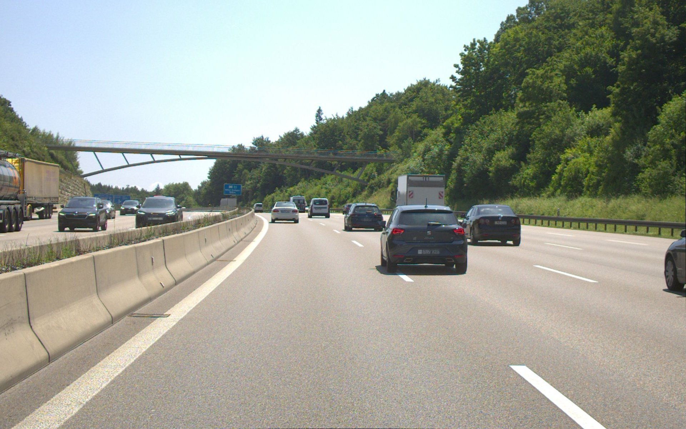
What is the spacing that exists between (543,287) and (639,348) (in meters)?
8.85

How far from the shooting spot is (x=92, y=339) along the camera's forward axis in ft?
41.6

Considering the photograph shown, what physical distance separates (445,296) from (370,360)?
808cm

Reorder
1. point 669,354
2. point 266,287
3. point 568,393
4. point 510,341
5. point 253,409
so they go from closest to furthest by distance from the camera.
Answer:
1. point 253,409
2. point 568,393
3. point 669,354
4. point 510,341
5. point 266,287

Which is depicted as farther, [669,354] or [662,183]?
[662,183]

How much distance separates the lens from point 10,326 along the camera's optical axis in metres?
10.1

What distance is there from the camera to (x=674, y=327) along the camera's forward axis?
15052mm

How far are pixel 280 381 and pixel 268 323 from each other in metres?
4.82

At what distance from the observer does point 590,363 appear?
1164 cm

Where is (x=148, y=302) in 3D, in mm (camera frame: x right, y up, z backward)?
(-2631, -1252, -16772)

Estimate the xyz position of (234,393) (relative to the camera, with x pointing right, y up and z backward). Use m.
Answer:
(-0.83, -1.43, -9.58)

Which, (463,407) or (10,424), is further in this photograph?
(463,407)

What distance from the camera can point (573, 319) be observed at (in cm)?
1598

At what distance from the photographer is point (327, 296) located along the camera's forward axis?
19.5m

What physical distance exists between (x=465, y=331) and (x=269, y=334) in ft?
7.65

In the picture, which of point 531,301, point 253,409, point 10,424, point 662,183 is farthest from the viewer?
point 662,183

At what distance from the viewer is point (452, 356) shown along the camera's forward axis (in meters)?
12.0

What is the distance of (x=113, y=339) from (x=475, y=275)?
1221 centimetres

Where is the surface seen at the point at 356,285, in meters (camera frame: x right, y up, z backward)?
(0.29, -1.36, -22.12)

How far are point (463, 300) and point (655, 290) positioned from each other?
4.45m

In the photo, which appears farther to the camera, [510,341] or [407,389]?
[510,341]

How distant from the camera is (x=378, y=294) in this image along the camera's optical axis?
2010 centimetres

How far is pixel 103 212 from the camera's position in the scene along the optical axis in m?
57.9
